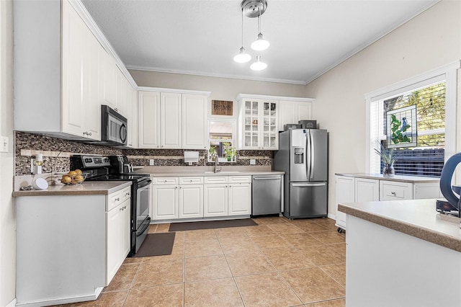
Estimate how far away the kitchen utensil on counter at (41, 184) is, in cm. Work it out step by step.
Edge pixels: (32, 183), (48, 183)
Real span ≈ 13.7 cm
Apparent span = 48 - 32 = 16 px
Focal length ≈ 220 px
Depth = focal length × real span / apparent span = 220 × 13.7 / 16 = 188.4 cm
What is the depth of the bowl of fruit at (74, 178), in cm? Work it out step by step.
Edge pixels: (60, 180), (85, 174)
Real span ≈ 25.2 cm
Apparent span = √((85 - 60)² + (180 - 174)²) = 26 px
Depth = focal length × real span / apparent span = 220 × 25.2 / 26 = 213.2 cm
